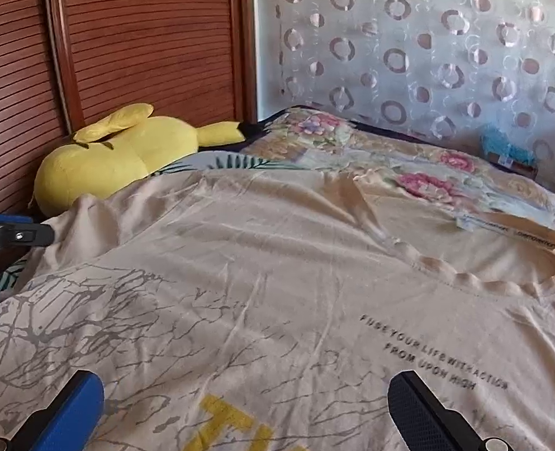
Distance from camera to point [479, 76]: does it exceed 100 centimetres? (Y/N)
Y
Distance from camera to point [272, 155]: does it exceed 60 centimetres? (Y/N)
Y
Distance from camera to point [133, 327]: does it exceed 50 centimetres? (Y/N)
N
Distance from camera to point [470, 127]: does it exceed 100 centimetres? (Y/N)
Y
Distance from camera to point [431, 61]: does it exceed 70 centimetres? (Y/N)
Y
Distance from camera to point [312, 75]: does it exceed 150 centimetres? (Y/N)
Y
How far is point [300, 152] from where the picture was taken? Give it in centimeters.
roughly 112 centimetres
